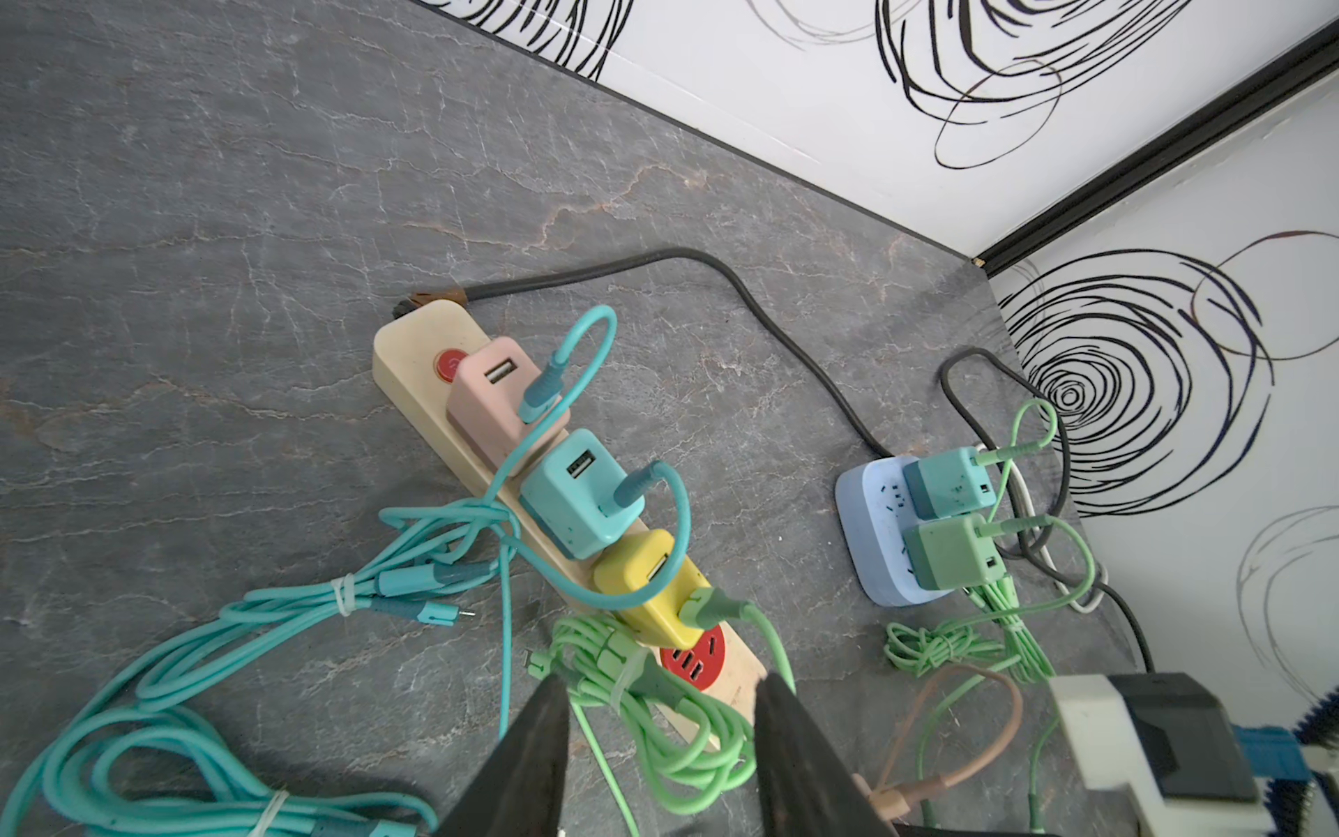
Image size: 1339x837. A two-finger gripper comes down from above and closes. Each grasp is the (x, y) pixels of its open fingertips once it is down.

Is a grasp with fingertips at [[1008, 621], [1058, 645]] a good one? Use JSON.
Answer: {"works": false, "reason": "misses"}

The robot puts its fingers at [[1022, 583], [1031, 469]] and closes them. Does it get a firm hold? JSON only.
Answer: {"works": true}

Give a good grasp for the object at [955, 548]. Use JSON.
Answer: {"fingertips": [[983, 429], [1031, 574]]}

